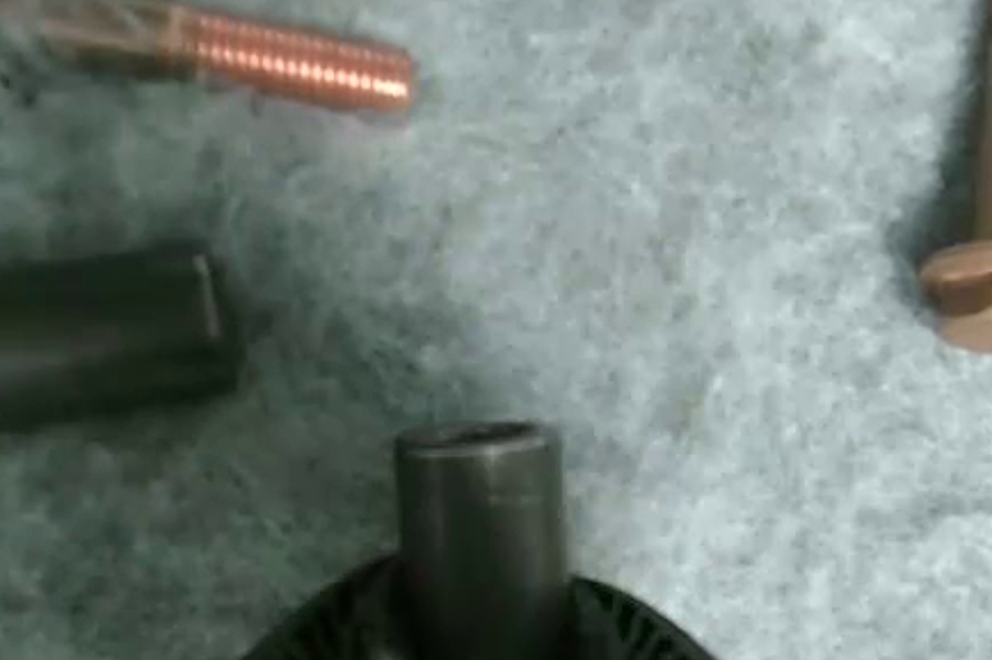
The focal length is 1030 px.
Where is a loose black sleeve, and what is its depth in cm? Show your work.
Position in the image: (53, 336)
Edge pixels: (45, 261), (71, 419)
Span in pixels = sqrt((71 - 45)**2 + (419 - 261)**2) = 160 px
Real span ~ 1.8 cm
Distance = focal length * real span / span in pixels = 1030 * 1.8 / 160 = 11.6 cm
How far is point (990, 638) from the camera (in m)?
0.142
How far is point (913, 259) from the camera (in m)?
0.147
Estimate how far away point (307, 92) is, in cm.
13.0
